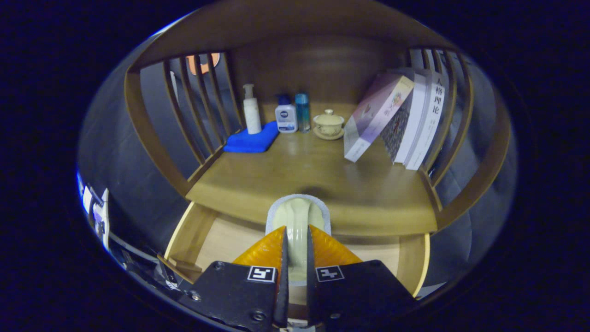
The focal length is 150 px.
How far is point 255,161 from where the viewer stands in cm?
34.9

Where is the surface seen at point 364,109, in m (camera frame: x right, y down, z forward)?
(0.151, -0.153, 0.293)

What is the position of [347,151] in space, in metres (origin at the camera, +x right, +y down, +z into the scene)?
(0.105, -0.042, 0.307)

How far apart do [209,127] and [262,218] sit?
31.8 centimetres

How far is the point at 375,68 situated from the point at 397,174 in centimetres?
32.1

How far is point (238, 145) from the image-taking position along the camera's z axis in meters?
0.387

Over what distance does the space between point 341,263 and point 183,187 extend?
34.9 centimetres

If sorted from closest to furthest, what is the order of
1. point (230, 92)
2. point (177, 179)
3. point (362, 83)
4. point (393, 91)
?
1. point (393, 91)
2. point (177, 179)
3. point (362, 83)
4. point (230, 92)

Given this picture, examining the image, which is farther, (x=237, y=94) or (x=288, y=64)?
(x=237, y=94)

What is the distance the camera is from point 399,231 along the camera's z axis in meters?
0.173

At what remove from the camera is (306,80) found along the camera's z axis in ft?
1.132

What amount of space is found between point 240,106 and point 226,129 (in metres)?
0.112

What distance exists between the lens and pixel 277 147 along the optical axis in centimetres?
39.0

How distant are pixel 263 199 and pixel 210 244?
0.237m

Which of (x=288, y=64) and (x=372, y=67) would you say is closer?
(x=372, y=67)

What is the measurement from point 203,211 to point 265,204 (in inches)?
7.82

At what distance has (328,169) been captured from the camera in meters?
0.305

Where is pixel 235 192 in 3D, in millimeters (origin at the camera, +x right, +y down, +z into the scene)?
(-126, 58, 274)

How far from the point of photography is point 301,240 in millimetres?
121

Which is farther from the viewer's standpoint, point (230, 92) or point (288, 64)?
point (230, 92)

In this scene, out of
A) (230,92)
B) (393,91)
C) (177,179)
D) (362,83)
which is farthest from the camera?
(230,92)

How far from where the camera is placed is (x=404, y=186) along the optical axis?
23.9cm

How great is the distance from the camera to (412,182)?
0.243 meters
